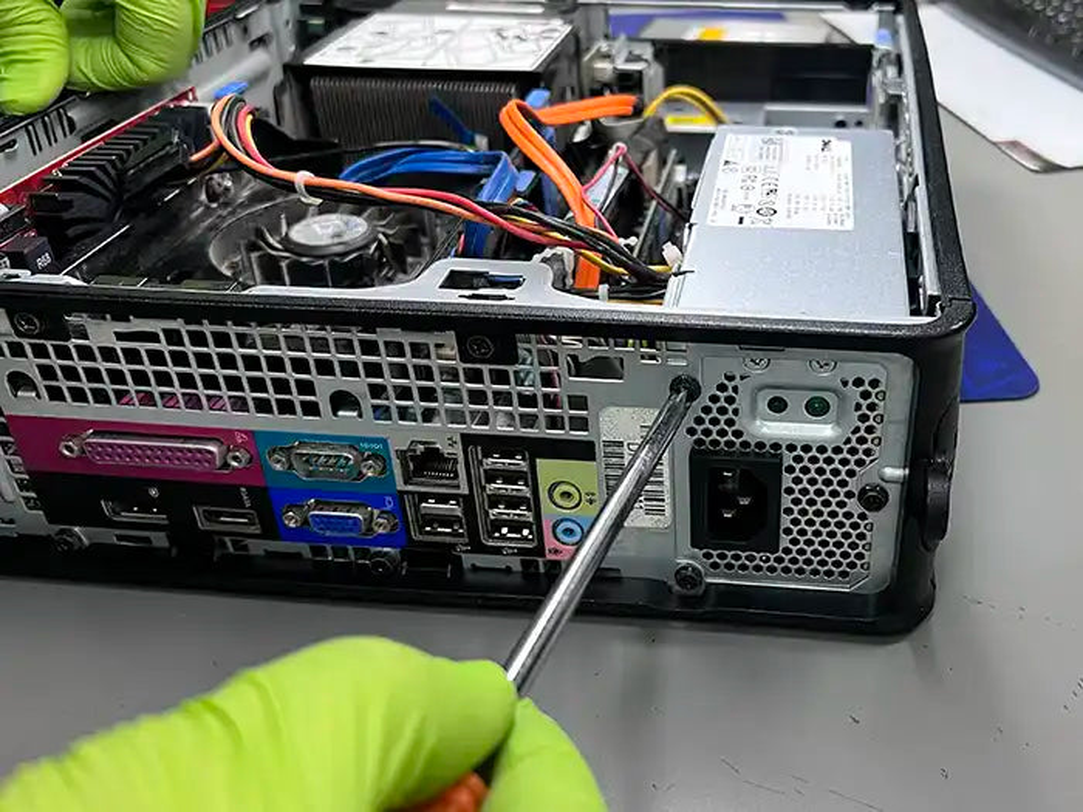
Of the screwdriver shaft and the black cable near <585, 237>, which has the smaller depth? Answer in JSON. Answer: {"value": "screwdriver shaft"}
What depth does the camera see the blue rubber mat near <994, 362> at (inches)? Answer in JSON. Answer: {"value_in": 31.9}
